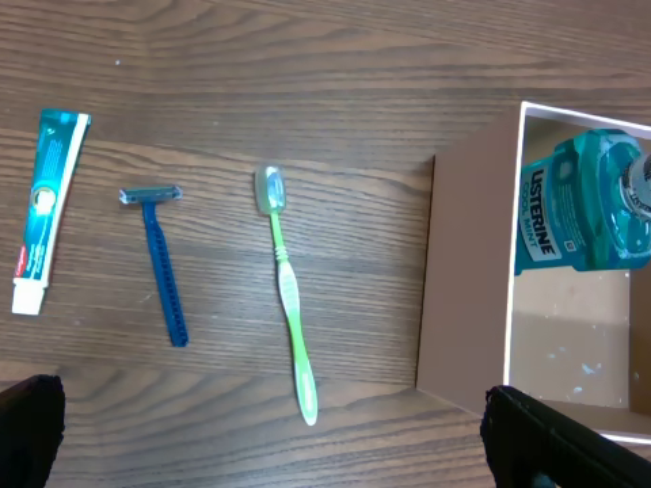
[request] To drag the toothbrush at column 290, row 298 away from the blue razor at column 162, row 265, should I pull it rightward in the picture?
[reply] yes
[request] Plotting raw top-origin pixel (x, y) centers on a standard y-up chart, which point sits nearer the chart's top, the bottle at column 582, row 204 or the toothbrush at column 290, row 298?
[reply] the toothbrush
[request] Would someone who claims the toothpaste tube at column 48, row 210 lies right of the image centre be mistaken?
[reply] yes
[request] To make space for a caption beside the blue razor at column 162, row 265, away from the toothbrush at column 290, row 298, should the image be padded on the left or right edge?
[reply] left
[request] Without any mirroring error, which side of the gripper does the toothpaste tube at column 48, row 210 show up on in the camera image, left or right?
[reply] left
[request] Which way should the bottle at column 582, row 204 slide to get closer to the centre of the photo, left or right?
[reply] left
